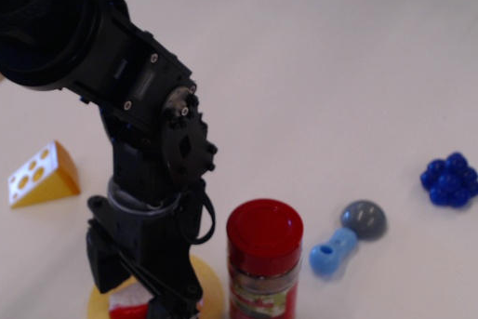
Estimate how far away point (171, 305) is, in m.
0.33
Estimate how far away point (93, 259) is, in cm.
36.8
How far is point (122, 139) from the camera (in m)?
0.28
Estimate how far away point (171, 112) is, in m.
0.25
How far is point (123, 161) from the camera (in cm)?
28.7
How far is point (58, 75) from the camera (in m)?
0.18
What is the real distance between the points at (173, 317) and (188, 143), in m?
0.11
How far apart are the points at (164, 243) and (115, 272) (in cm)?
7.4
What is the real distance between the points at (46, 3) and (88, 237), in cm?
20.5
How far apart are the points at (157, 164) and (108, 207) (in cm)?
9.2
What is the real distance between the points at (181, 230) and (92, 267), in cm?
8.1
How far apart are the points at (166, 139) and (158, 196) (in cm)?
4.7
